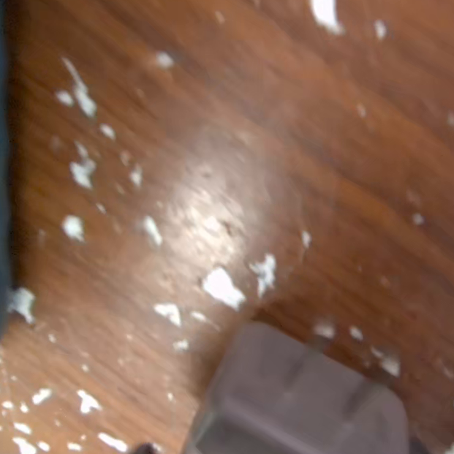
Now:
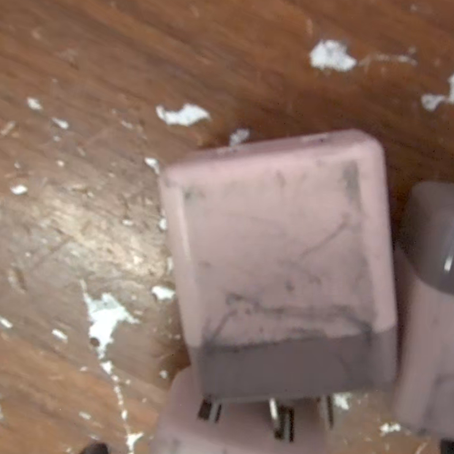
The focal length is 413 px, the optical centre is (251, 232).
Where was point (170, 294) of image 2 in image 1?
out of view
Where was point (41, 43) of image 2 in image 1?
[387, 285]
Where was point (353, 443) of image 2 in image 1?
out of view
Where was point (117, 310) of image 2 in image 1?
out of view
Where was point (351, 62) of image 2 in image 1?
out of view
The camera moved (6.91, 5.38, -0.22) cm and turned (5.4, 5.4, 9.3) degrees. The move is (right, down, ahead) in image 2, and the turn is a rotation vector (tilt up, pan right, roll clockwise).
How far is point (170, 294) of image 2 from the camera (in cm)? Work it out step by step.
In image 1: out of view, so can't triangulate
Estimated depth: about 10.8 cm
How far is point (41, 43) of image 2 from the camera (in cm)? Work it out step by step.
In image 1: (387, 285)
Lens distortion: small, but non-square pixels can throw off triangulation
Estimated depth: about 9.1 cm
